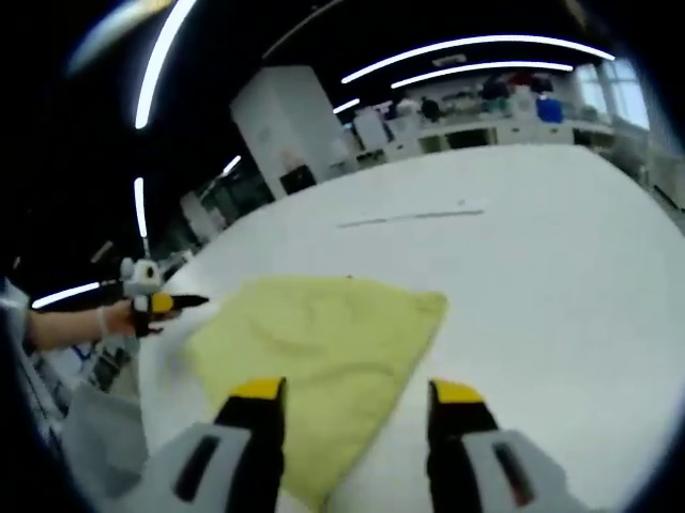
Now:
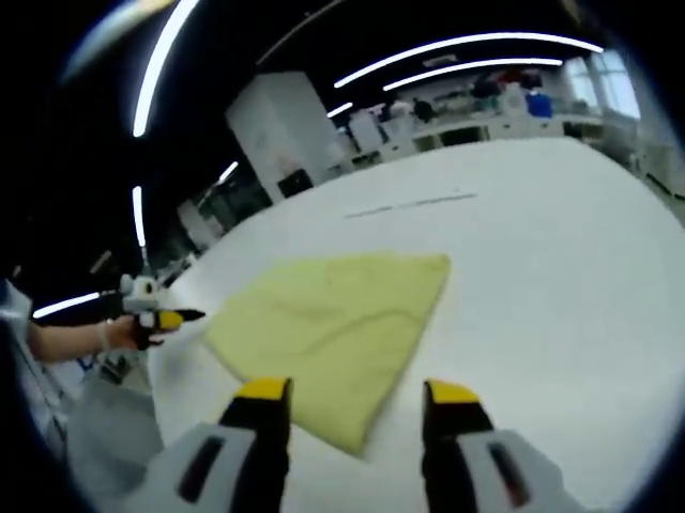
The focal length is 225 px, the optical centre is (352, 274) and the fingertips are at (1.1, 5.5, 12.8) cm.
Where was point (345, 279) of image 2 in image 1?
[329, 309]
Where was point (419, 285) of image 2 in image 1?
[406, 331]
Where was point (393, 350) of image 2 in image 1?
[376, 401]
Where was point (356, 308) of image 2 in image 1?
[340, 347]
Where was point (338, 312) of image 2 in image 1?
[320, 348]
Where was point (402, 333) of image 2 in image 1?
[384, 390]
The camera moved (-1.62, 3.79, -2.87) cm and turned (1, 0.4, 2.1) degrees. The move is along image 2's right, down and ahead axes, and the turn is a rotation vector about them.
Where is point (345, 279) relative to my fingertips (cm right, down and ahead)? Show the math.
Same point in image 1: (329, 309)
Lens distortion: small
Without the rotation = (329, 309) rotated by (-1, -0.4, -2.1) degrees = (329, 314)
Shift in y = 314 - 279 = 35 px
Pixels from centre = 314 - 274 = 40 px
Depth = (focal length * move down - pixels from centre * move ahead) / shift = (225 * 3.79 - 40 * (-2.87)) / 35 = (852.75 - (-114.8)) / 35 = 967.55 / 35 = 27.6 cm
Right of the camera = (x - centre x) * depth / focal length = (345 - 352) * 27.6 / 225 = -0.9 cm
Down from the camera = (y - centre y) * depth / focal length = (279 - 274) * 27.6 / 225 = 0.6 cm
Offset = (right, down, depth) - fingertips = (-0.9, 0.6, 27.6) - (1.1, 5.5, 12.8) = (-2.0, -4.9, 14.8) cm
Would the fingertips close on that exact spot? no
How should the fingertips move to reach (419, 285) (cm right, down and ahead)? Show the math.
Same point in image 1: (406, 331)
Lens distortion: small
Without the rotation = (406, 331) rotated by (-1, -0.4, -2.1) degrees = (407, 333)
Shift in y = 333 - 285 = 48 px
Pixels from centre = 333 - 274 = 59 px
Depth = (focal length * move down - pixels from centre * move ahead) / shift = (225 * 3.79 - 59 * (-2.87)) / 48 = (852.75 - (-169.33)) / 48 = 1022.08 / 48 = 21.3 cm
Right of the camera = (x - centre x) * depth / focal length = (419 - 352) * 21.3 / 225 = 6.3 cm
Down from the camera = (y - centre y) * depth / focal length = (285 - 274) * 21.3 / 225 = 1.0 cm
Offset = (right, down, depth) - fingertips = (6.3, 1.0, 21.3) - (1.1, 5.5, 12.8) = (5.2, -4.5, 8.5) cm
Would the fingertips close on that exact spot? no
